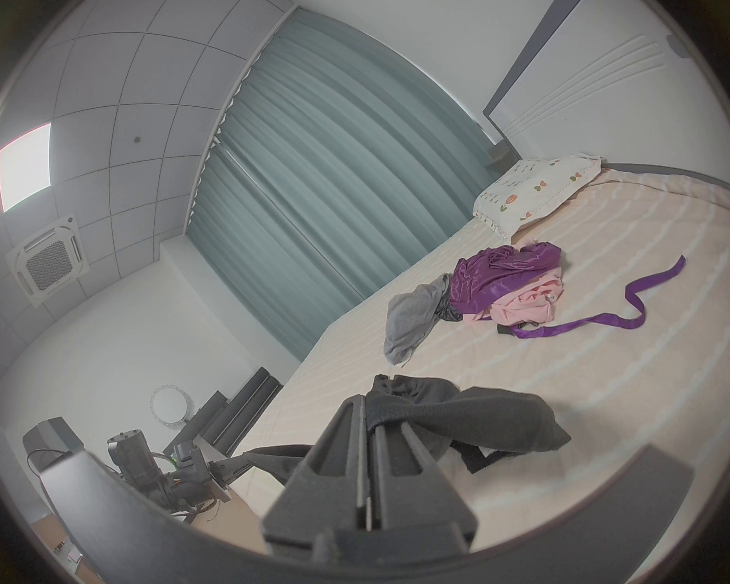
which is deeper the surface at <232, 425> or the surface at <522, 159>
the surface at <232, 425>
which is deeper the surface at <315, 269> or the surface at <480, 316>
the surface at <315, 269>
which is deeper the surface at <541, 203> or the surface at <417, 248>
the surface at <417, 248>
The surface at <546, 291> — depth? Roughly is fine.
30 cm
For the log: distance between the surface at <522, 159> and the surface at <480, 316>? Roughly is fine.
106 cm
